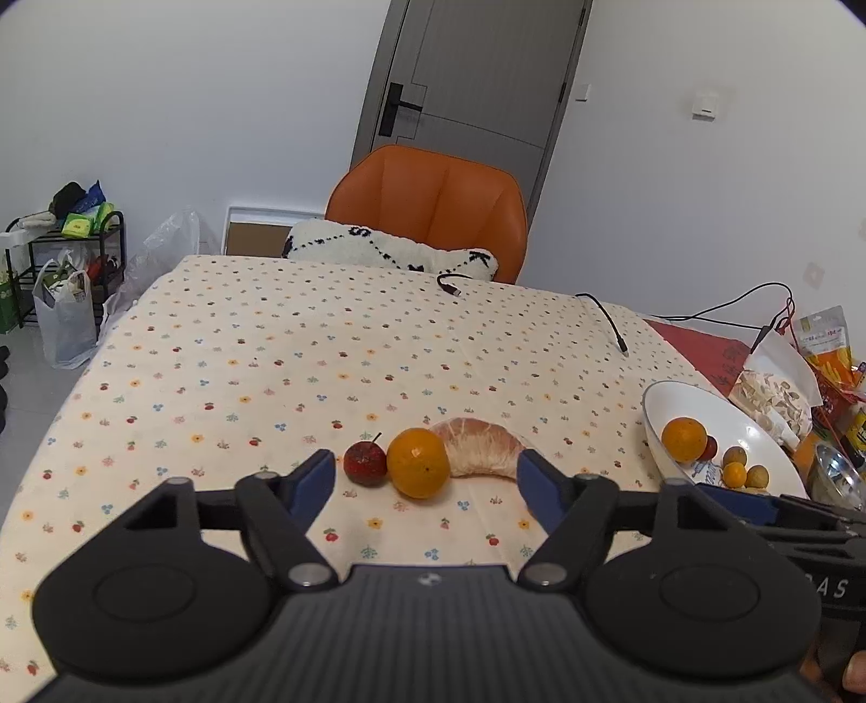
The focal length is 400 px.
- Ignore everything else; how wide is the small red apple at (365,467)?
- About 2.5 cm.
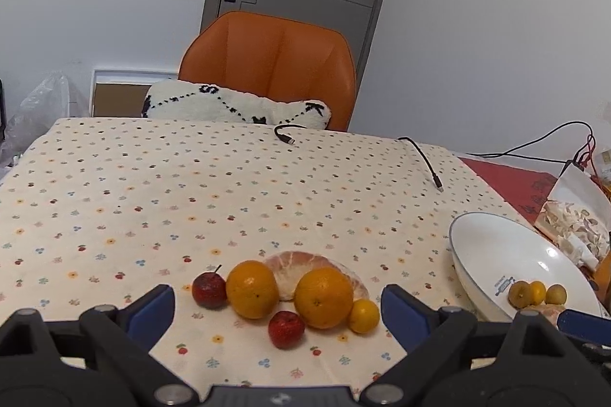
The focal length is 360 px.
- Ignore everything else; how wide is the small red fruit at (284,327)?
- About 2.4 cm.
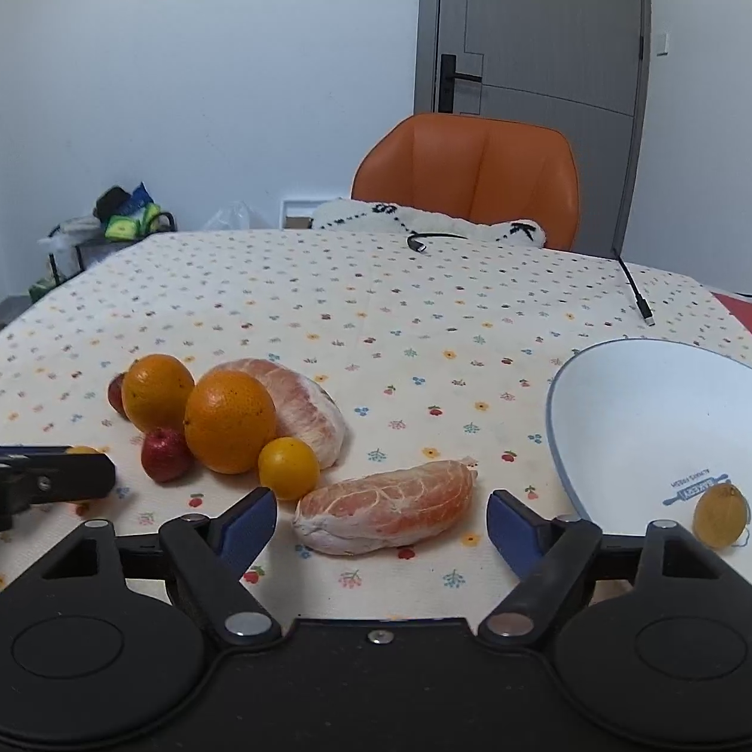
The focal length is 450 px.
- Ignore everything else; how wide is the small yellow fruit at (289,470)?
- About 2.4 cm.
